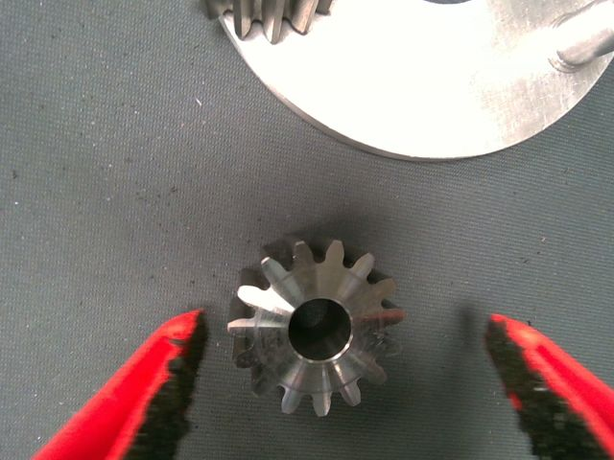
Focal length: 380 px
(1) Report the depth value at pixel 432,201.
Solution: 11.8 centimetres
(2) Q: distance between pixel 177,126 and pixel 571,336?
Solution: 14.9 centimetres
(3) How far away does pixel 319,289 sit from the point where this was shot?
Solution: 8.8 centimetres
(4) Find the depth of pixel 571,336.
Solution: 13.2 centimetres
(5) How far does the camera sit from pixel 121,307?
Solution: 10.5 centimetres
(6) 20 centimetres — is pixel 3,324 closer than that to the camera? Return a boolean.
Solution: true
